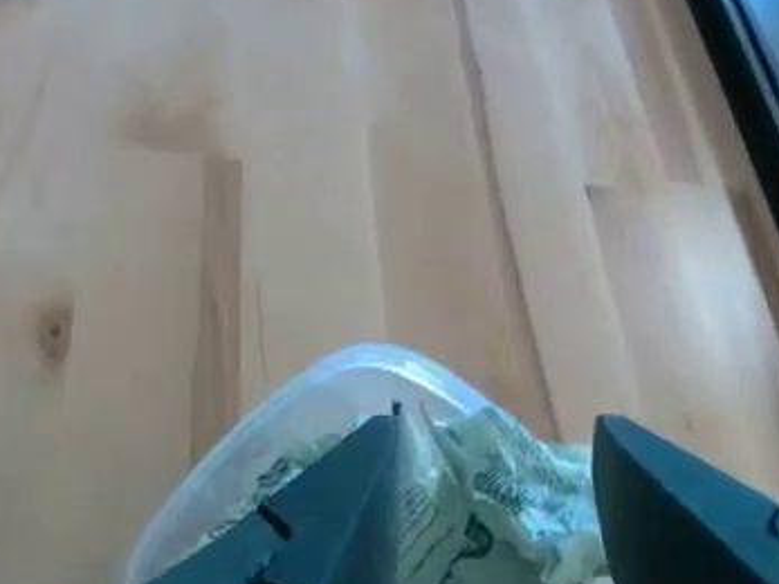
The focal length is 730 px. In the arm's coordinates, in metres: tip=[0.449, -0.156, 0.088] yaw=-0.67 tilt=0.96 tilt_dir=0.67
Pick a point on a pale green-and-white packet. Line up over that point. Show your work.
Pale green-and-white packet: pixel (501, 544)
Going straight down, the gripper lands at: (452, 514)
Offset right in the picture: about 0.009 m
Offset up in the picture: about -0.006 m
Picture right, in the arm's axes = (cos(yaw), sin(yaw)) = (cos(-0.67), sin(-0.67)) = (0.784, -0.621)
Picture up, in the arm's axes = (-sin(yaw), cos(yaw)) = (0.621, 0.784)
Move = offset right * picture right + offset up * picture up = 0.009 * (0.784, -0.621) + (-0.006) * (0.621, 0.784) = (0.003, -0.010) m
Target = tip + move = (0.449, -0.156) + (0.003, -0.010) = (0.452, -0.166) m
Length of the move = sqrt(0.003^2 + (-0.010)^2) = 0.010 m
Lined up to begin with (within 0.02 m)? 0.010 < 0.02, so yes
